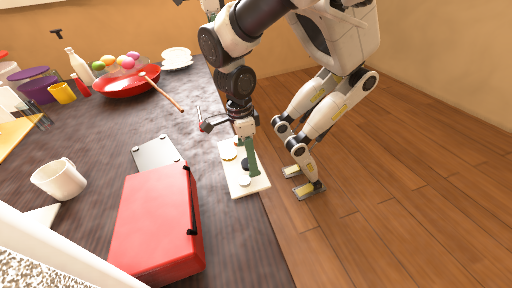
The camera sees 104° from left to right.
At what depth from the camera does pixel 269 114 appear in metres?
2.184

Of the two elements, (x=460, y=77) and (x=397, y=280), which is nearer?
(x=397, y=280)

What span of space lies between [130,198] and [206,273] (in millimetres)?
246

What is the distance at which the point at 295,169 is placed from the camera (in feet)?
5.016

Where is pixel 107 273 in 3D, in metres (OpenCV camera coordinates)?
(-0.188, 0.164, 0.253)

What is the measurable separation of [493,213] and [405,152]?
0.583m

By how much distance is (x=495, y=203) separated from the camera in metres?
1.244

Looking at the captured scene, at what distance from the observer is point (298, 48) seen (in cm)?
276.8

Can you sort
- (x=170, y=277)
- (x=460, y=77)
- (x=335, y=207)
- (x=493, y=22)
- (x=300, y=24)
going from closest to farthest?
(x=170, y=277) → (x=300, y=24) → (x=335, y=207) → (x=493, y=22) → (x=460, y=77)

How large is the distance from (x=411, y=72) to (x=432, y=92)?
33.0 centimetres

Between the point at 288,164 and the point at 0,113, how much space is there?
1.591 m

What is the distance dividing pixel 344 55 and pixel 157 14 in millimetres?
2153

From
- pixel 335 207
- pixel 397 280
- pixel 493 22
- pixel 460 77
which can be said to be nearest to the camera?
pixel 397 280

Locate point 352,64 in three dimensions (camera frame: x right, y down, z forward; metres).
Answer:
(0.373, -0.307, 0.772)

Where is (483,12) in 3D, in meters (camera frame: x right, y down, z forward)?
(1.849, -1.069, 1.626)

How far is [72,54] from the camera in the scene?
1.166 metres

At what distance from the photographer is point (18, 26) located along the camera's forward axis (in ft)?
5.962

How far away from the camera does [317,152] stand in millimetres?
1700

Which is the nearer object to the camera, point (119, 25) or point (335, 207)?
point (335, 207)

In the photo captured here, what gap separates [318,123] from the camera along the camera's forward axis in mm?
972

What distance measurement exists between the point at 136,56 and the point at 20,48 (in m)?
1.822

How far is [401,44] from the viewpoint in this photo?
7.650ft
